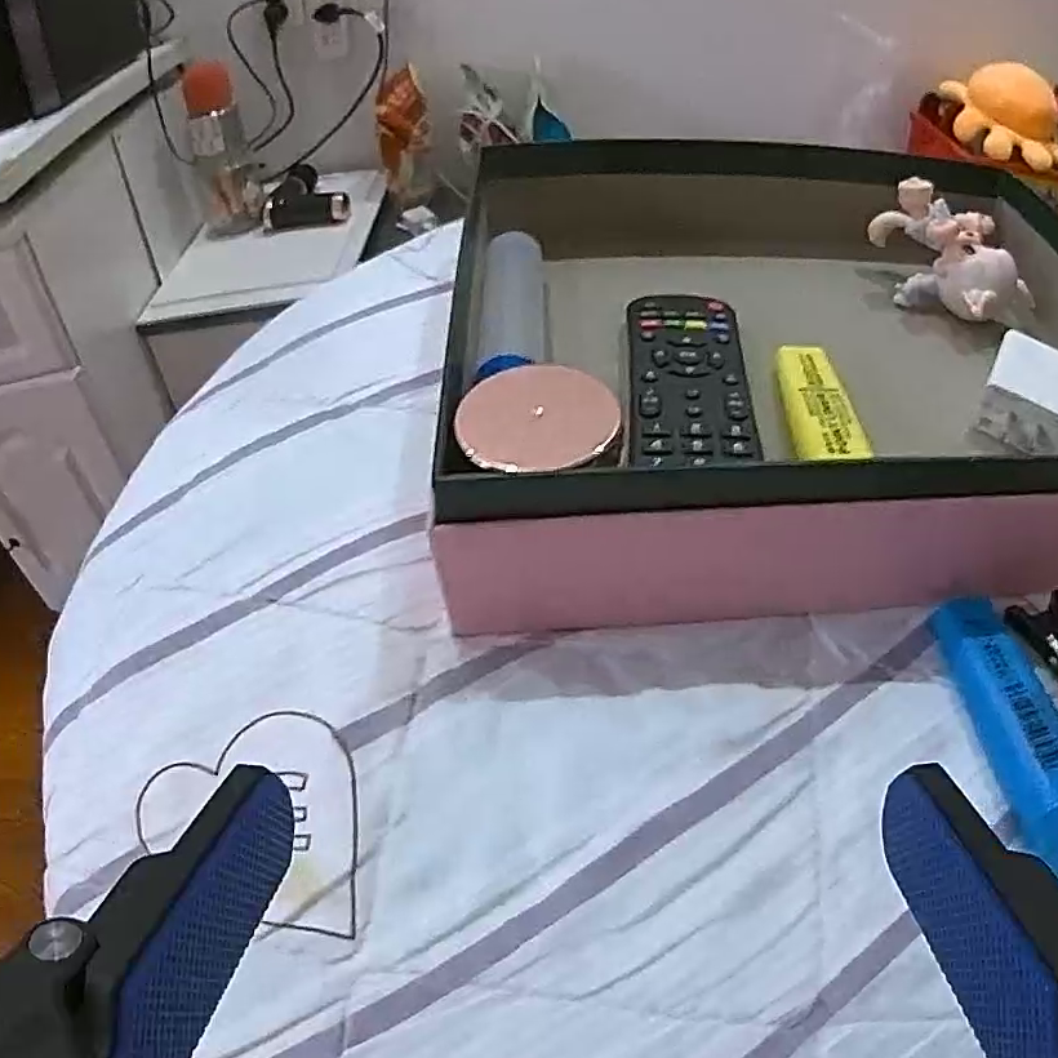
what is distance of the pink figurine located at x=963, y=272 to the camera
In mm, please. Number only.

308

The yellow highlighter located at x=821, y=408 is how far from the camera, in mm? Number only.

265

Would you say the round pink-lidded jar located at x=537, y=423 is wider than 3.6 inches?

nope

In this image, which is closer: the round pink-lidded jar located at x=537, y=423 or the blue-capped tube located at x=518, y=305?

round pink-lidded jar

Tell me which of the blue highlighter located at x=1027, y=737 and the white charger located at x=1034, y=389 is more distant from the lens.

white charger

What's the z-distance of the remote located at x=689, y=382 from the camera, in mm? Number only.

274

